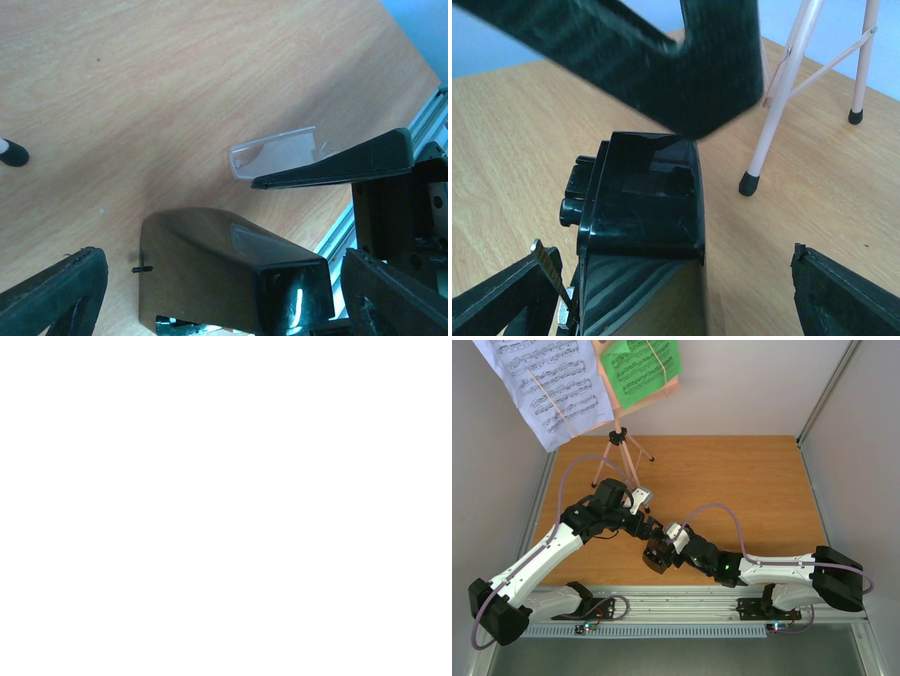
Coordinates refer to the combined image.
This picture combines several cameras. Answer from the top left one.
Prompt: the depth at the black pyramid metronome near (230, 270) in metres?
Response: 0.126 meters.

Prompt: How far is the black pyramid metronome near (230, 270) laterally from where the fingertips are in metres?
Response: 0.003 meters right.

